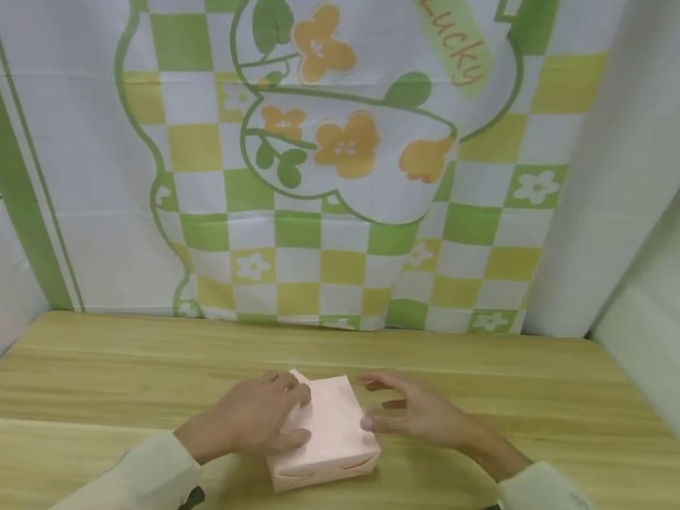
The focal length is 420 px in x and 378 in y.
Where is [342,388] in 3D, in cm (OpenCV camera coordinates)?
(0.2, 19.9, 56.9)

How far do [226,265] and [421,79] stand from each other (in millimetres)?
397

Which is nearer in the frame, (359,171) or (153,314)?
(359,171)

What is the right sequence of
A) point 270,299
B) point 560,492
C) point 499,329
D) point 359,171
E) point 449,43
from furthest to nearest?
1. point 499,329
2. point 270,299
3. point 359,171
4. point 449,43
5. point 560,492

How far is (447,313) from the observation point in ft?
2.52

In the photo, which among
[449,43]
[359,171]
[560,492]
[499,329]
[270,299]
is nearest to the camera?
[560,492]

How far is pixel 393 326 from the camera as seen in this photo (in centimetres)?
80.1

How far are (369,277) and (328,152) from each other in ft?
0.76

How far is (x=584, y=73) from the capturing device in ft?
1.80

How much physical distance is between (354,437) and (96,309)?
1.763 ft

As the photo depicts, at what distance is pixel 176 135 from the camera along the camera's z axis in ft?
1.80

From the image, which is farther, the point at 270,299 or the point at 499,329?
the point at 499,329

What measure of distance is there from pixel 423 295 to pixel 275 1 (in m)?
0.53

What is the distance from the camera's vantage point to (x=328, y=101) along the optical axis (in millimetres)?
545

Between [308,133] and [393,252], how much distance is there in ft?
0.78

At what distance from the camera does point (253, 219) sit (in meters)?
0.64

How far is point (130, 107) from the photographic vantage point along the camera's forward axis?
51.4 cm

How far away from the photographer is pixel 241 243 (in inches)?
25.79

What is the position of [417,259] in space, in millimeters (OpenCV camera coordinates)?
(126, 9, 728)

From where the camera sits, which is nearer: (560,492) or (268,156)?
(560,492)

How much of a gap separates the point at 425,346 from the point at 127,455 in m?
0.50

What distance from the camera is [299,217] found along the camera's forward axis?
642 mm

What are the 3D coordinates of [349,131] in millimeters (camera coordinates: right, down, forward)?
(11, -180, 565)
